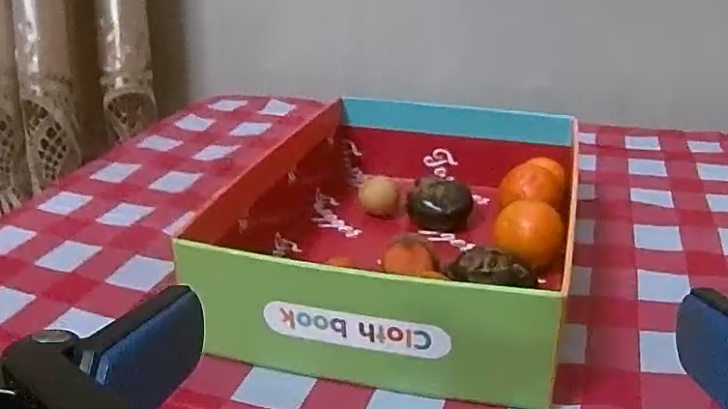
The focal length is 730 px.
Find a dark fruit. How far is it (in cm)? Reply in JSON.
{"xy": [440, 203], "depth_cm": 42.9}
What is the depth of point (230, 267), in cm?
28.2
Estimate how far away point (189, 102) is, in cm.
79.3
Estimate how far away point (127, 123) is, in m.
0.721
